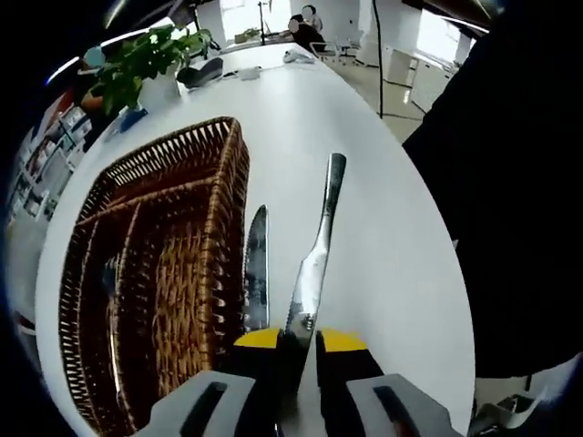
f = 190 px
please estimate depth for the point at <301, 158>
[millimeters] Leave out the unit.
196
What's the distance to the point at <295, 331> from the camera position? [millimeters] Leave out the unit.
115
The point at <311, 265> vs the point at <164, 111>: is the first one nearer the camera?
yes
